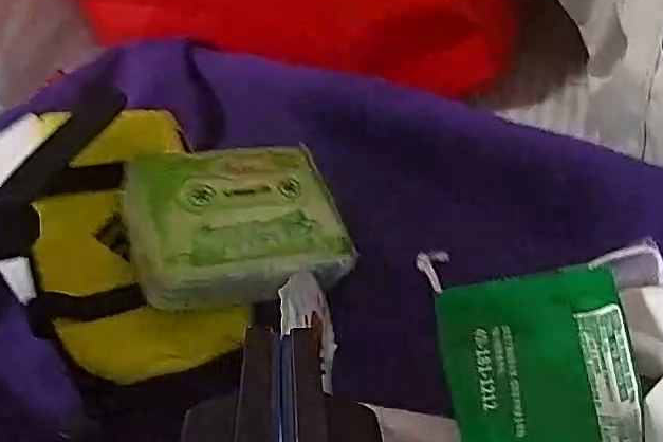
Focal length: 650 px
Going by the photo, to move the green packet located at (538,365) to where the green tissue pack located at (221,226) is, would you go right or left?
left
Please say whether the green tissue pack is too wide for gripper fingers that open to 4cm.
yep
In the image, going from the green tissue pack to the green packet, is the direction up or down?
down
